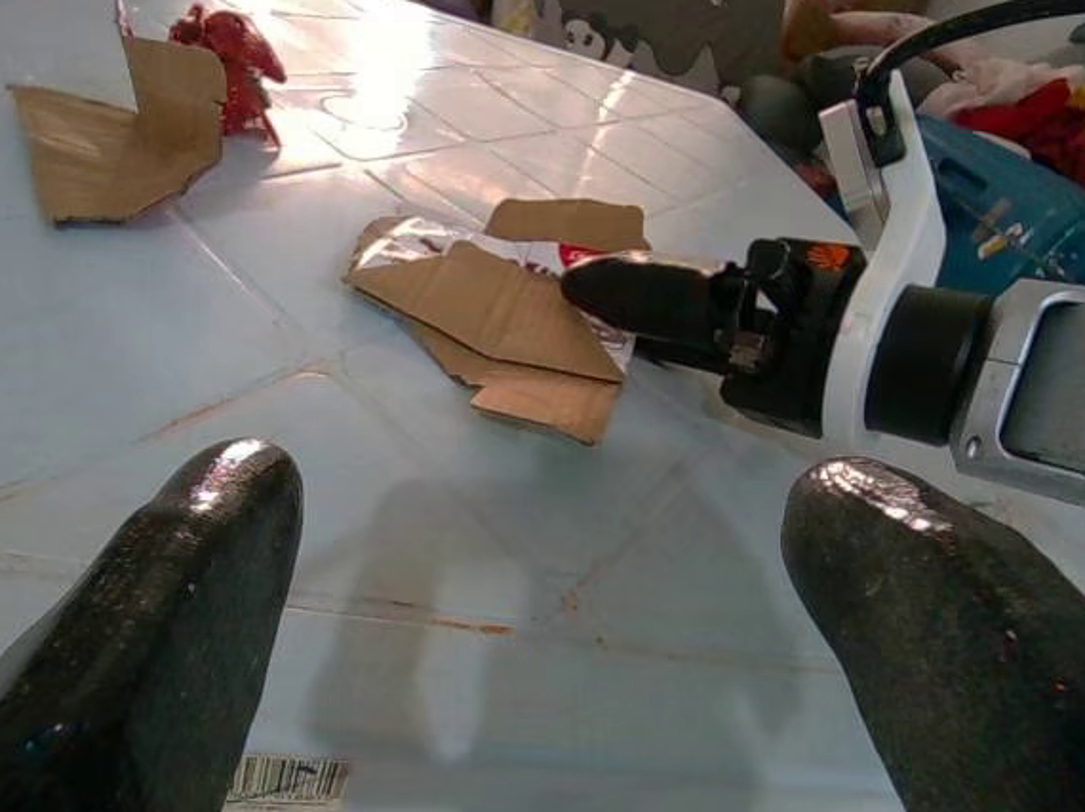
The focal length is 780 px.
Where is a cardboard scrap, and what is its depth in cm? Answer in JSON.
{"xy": [107, 162], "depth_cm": 29.6}
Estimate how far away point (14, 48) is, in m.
0.371
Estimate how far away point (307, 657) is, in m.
0.168
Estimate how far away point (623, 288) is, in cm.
28.4
